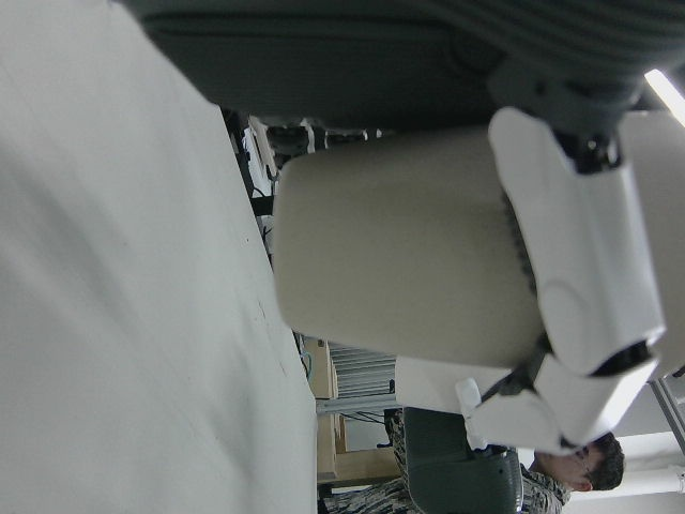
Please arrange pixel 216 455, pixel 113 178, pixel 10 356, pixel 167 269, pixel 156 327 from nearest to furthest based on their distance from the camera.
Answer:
pixel 10 356
pixel 113 178
pixel 156 327
pixel 167 269
pixel 216 455

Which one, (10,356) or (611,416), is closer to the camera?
(611,416)

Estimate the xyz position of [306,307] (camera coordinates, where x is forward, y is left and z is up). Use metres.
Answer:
(0.118, 0.009, -0.013)

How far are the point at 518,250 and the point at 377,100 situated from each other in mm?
40

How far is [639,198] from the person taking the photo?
9.6cm

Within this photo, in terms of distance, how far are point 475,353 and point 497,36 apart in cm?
6.6

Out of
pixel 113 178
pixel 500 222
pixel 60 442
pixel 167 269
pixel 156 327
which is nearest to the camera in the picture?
pixel 500 222

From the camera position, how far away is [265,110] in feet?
0.30

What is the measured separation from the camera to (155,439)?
363mm

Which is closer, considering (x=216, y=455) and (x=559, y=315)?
(x=559, y=315)

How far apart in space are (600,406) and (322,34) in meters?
0.08

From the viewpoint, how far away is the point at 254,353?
0.69m

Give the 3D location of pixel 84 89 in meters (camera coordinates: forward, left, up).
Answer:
(0.312, 0.164, 0.105)

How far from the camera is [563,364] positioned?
8.6 centimetres

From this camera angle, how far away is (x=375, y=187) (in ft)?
0.35

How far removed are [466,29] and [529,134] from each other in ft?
0.06

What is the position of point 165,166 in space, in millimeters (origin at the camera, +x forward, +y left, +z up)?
(433, 157, 78)

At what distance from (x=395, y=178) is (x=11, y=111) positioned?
0.23 meters

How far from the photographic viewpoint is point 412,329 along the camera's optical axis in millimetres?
108

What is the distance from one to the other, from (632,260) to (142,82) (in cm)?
41.4

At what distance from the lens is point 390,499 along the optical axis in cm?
156.8

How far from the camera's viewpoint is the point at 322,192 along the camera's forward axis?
0.11m

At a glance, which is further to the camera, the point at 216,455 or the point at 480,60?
the point at 216,455
